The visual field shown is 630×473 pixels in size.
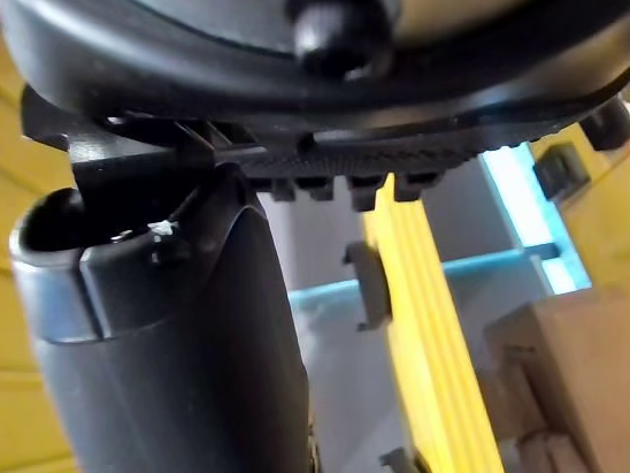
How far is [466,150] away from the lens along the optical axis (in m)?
0.07

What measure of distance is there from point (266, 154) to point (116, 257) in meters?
0.04

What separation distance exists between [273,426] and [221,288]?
0.03 metres

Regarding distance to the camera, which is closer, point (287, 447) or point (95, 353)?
point (95, 353)

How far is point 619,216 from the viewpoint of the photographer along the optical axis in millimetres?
679

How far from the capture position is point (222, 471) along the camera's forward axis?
0.06 metres

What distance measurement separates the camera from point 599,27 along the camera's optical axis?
0.164 feet

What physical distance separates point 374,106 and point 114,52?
39mm

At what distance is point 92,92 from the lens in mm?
54

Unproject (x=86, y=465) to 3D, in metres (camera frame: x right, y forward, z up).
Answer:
(-0.040, 0.060, -0.040)

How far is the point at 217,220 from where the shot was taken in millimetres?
63

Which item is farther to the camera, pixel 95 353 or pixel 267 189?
pixel 267 189

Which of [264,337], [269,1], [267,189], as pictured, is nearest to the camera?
[269,1]

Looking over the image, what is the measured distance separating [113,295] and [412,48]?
0.193 feet

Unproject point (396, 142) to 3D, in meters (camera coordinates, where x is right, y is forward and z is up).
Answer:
(0.016, 0.068, 0.018)

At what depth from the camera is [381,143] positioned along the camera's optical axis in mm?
69

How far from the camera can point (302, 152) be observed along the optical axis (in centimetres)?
7.4

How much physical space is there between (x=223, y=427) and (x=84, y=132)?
0.06m

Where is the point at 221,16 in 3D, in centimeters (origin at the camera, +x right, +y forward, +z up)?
(-1.3, 4.8, 3.1)

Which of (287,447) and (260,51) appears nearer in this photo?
(260,51)

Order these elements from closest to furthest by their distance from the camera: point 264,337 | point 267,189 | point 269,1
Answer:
point 269,1
point 264,337
point 267,189

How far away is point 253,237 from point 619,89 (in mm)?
73

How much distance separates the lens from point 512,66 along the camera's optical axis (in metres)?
0.05
